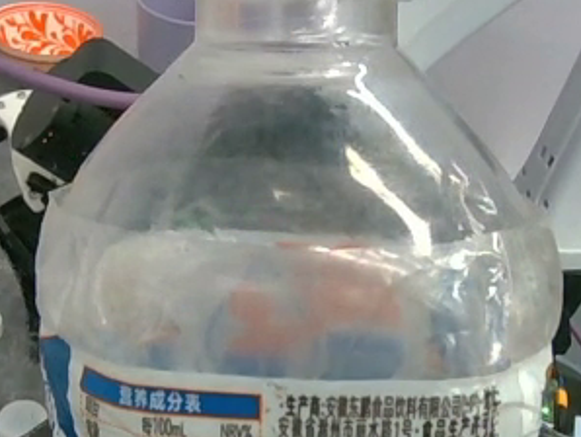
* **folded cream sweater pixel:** can't see any folded cream sweater
* **estimated depth of the point at (541, 174) (inches):** 18.9
